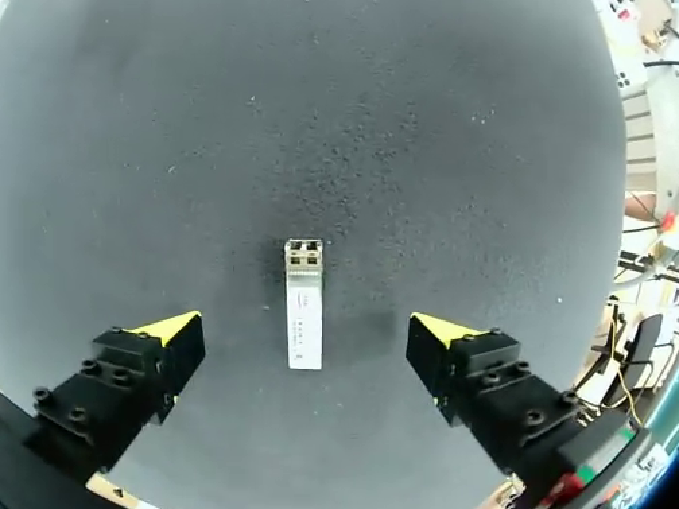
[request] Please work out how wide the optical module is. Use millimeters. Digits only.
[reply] 13
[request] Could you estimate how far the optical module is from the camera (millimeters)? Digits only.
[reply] 104
